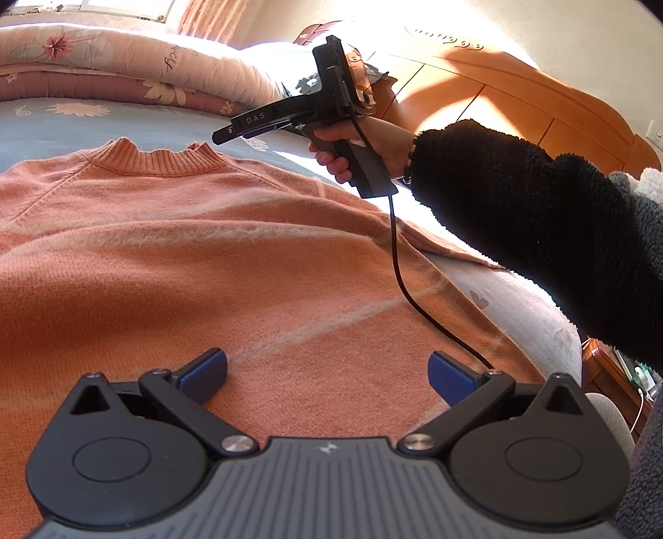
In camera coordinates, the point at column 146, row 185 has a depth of 253 millimeters.
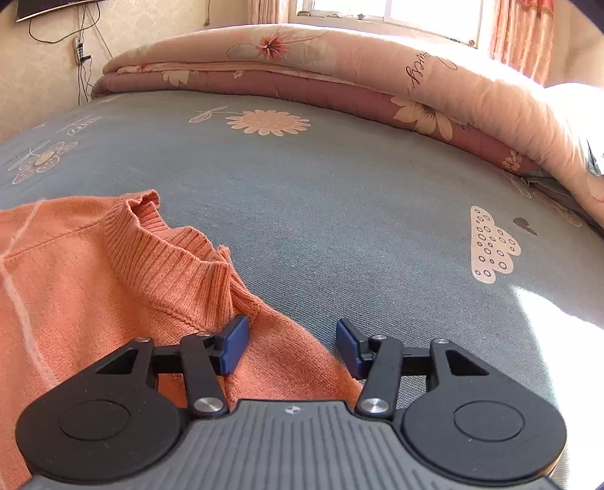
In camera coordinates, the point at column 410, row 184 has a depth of 312 millimeters.
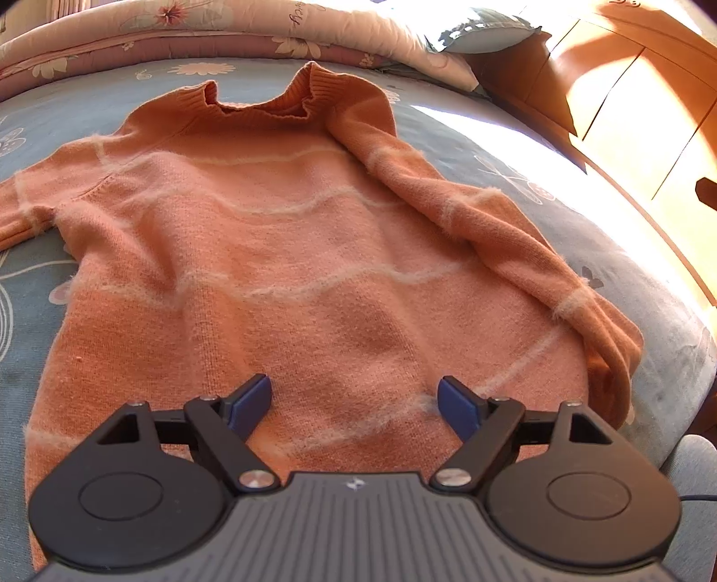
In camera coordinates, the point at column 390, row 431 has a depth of 152 millimeters.
